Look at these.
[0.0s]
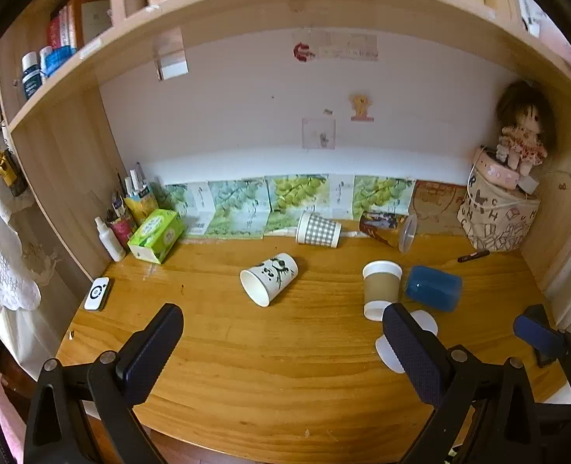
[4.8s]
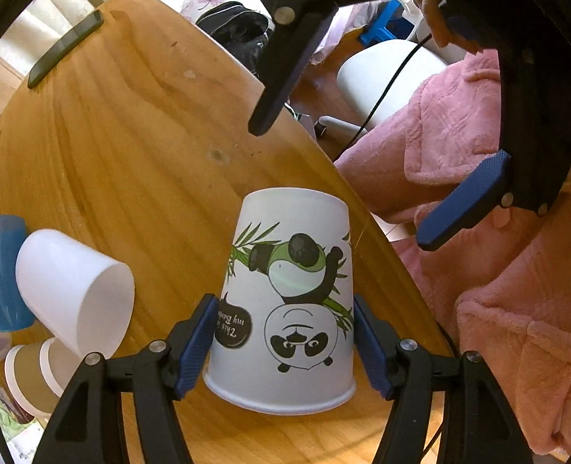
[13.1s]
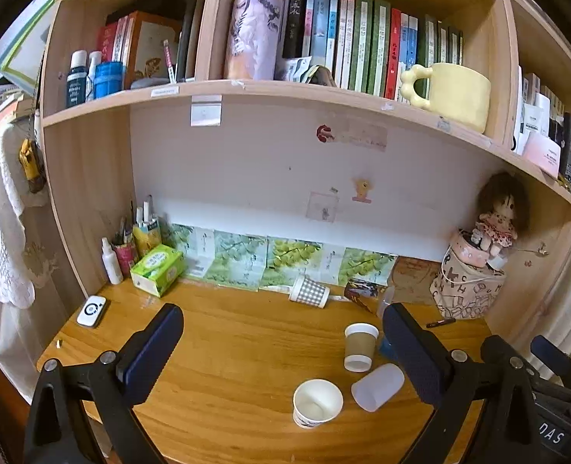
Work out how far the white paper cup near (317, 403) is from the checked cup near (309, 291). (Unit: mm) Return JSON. {"result_mm": 260}
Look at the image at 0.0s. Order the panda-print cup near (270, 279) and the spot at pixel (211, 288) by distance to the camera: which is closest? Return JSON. {"result": "panda-print cup near (270, 279)"}
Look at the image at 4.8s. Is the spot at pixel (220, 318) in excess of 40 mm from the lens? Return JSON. {"result": true}
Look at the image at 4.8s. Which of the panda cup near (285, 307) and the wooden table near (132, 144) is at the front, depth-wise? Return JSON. {"result": "panda cup"}
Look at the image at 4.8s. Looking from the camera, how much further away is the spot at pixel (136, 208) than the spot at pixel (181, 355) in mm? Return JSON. {"result_mm": 68}
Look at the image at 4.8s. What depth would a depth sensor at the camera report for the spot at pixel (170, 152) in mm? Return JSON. {"result_mm": 141}
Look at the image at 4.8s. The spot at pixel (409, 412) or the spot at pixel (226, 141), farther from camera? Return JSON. {"result": "spot at pixel (226, 141)"}
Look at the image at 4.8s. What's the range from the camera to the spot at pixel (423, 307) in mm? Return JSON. {"result_mm": 144}
